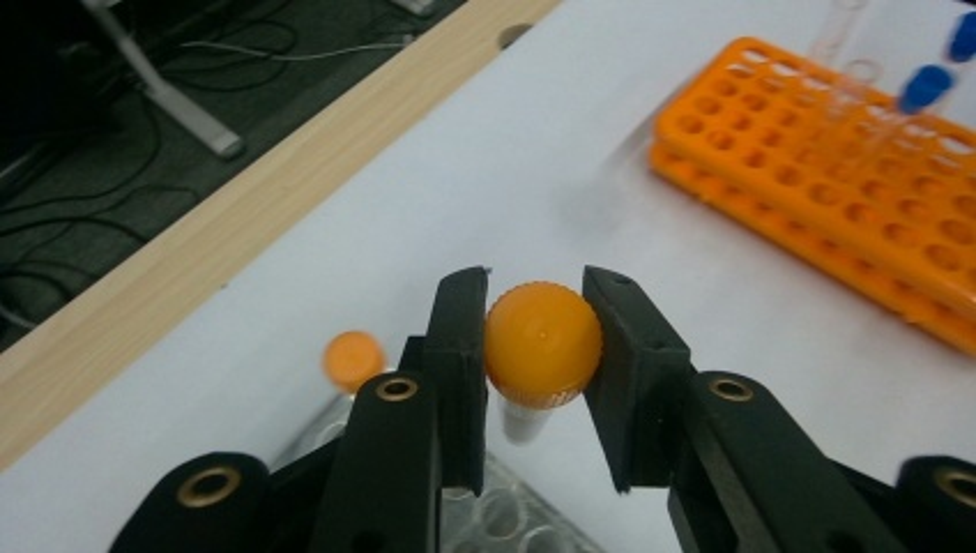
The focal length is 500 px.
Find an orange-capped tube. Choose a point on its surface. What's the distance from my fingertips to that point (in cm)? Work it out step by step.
Where the fingertips would meet: at (530, 310), depth ≈ 11.4 cm
Orange-capped tube: at (542, 346), depth ≈ 8.5 cm
Forward = object depth − fingertip depth = 8.5 − 11.4 = -2.9 cm
Right of the fingertips ≈ 0.0 cm
Down from the fingertips ≈ 0.4 cm
Straight-line distance = √(forward² + right² + down²) = √((-2.9)² + 0.0² + 0.4²) = 2.9 cm
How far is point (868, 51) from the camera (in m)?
0.414
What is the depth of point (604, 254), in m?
0.337
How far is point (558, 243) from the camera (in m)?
0.344
